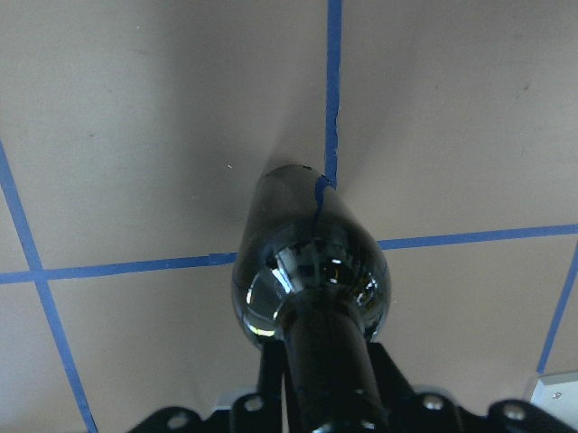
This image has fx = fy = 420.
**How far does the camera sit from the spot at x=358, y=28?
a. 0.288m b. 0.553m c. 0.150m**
a

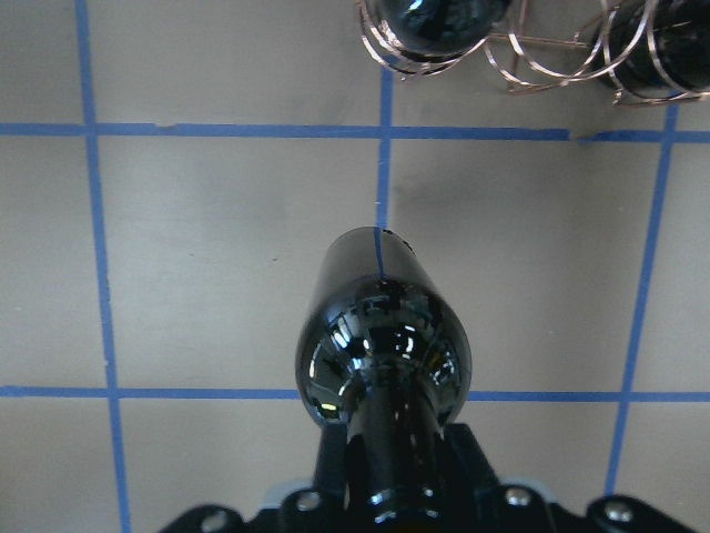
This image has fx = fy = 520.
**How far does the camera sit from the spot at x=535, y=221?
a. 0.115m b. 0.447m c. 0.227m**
b

